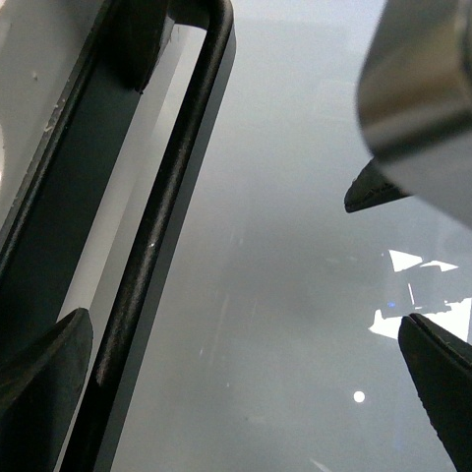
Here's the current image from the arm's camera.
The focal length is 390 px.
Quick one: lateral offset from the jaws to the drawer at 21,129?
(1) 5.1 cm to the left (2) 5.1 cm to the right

(1) 5.1 cm to the left

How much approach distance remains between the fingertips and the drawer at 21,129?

1.2 cm

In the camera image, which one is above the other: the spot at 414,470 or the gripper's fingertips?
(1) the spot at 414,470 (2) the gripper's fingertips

(2) the gripper's fingertips

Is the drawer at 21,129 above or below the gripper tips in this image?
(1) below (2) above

(2) above

